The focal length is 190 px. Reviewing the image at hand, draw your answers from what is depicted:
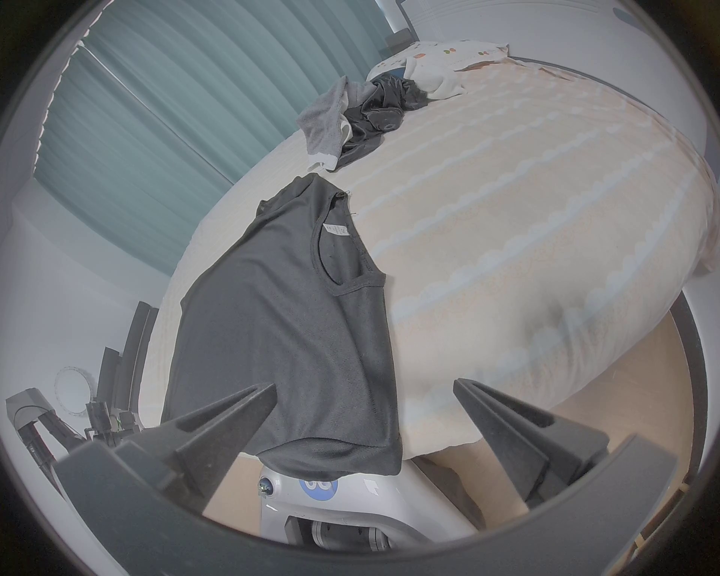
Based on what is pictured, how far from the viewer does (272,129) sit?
3.722 feet

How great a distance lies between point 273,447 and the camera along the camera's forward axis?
160 mm

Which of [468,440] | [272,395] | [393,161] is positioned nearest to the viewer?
[272,395]

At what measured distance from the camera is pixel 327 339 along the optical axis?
0.186 metres

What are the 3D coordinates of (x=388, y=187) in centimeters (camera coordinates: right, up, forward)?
(4.1, 14.0, 25.3)

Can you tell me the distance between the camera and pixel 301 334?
0.204m

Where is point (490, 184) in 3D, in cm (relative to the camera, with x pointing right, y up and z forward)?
(14.7, 11.5, 17.6)

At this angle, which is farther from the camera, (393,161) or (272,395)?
(393,161)

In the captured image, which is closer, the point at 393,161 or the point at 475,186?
the point at 475,186

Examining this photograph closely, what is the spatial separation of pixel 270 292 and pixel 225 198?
1265 millimetres

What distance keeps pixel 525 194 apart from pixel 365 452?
28.2 centimetres

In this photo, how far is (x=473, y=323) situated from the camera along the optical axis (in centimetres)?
13.3

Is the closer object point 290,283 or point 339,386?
point 339,386

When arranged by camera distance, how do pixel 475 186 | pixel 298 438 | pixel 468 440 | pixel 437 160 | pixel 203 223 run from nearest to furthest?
pixel 468 440
pixel 298 438
pixel 475 186
pixel 437 160
pixel 203 223

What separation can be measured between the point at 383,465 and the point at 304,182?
456mm

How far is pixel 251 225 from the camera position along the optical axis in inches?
15.64

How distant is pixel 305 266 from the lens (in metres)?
0.255

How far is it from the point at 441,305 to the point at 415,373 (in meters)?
0.058

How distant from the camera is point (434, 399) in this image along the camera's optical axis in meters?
0.125

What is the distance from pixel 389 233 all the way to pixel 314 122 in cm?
38.6

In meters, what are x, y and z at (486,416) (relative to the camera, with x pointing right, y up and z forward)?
(0.051, -0.051, 0.060)

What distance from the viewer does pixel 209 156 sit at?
1.134 metres
